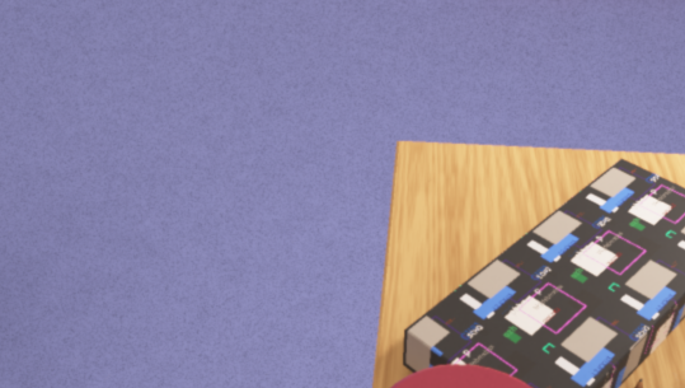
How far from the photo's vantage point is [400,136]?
7.280ft

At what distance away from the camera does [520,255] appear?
465 millimetres

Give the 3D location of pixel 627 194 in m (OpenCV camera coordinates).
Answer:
(0.176, 0.000, 0.506)

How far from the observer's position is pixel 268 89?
2420 mm

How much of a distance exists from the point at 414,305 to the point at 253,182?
1.623 meters

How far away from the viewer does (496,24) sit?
2.705 m

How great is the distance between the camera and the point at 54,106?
237.4cm

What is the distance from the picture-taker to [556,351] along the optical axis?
0.411 m

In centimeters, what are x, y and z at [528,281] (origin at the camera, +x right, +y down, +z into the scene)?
(10.2, 4.8, 44.9)

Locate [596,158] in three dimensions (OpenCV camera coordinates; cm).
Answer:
(18.2, -2.6, 58.4)

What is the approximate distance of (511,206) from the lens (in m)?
0.545

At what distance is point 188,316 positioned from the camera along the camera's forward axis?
1.724 m

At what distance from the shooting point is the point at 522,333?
1.379 feet
